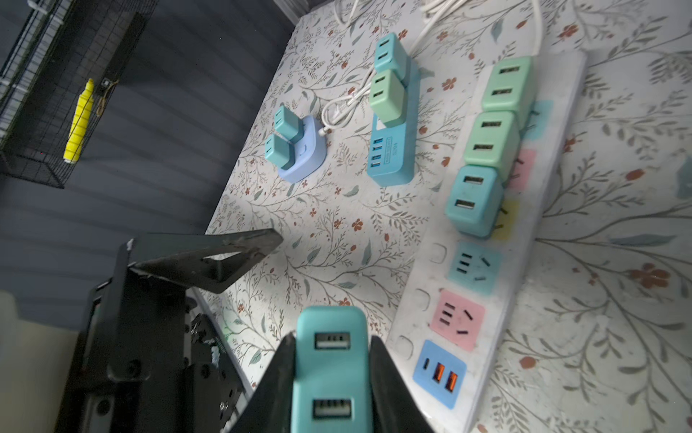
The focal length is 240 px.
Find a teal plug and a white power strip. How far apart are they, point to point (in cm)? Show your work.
Teal plug: pixel (287, 122), depth ≈ 39.6 cm
White power strip: pixel (560, 69), depth ≈ 20.1 cm
Difference in the image plane ≈ 26.6 cm
Depth difference = 39.6 − 20.1 = 19.5 cm
Distance = √(difference in the image plane² + depth difference²) = √(26.6² + 19.5²) = 33.0 cm
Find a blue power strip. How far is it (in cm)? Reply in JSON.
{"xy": [393, 141], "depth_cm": 29.2}
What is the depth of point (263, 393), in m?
0.065
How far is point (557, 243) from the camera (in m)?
0.193
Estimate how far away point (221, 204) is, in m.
0.632
